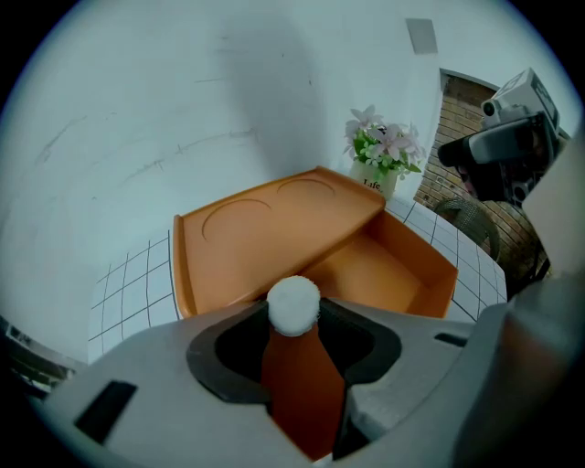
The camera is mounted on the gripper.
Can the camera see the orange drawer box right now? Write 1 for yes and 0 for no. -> 1
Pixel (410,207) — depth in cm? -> Roughly 27.6 cm.
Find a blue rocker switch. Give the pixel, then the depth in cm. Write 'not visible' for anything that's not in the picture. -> not visible
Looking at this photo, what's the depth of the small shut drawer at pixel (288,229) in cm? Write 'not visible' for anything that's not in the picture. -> not visible
